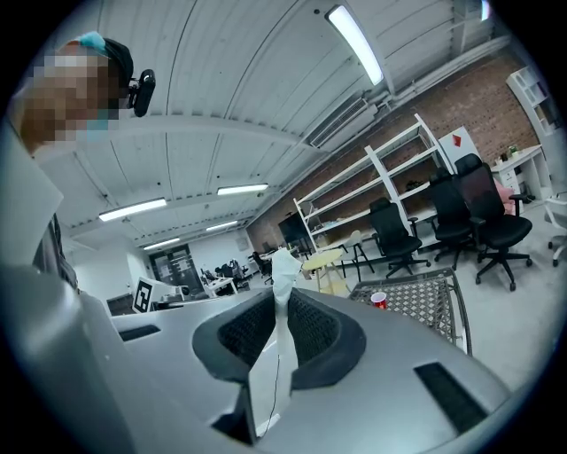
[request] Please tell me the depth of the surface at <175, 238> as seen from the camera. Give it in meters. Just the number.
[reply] 3.448
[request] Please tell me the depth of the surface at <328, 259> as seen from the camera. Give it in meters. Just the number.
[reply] 1.569
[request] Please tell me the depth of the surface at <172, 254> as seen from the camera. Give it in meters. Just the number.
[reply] 4.433
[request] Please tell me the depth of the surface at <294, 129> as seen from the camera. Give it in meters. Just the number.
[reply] 2.040
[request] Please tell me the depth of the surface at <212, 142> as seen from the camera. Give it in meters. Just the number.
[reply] 1.614
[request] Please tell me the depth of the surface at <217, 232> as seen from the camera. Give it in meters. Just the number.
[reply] 5.222
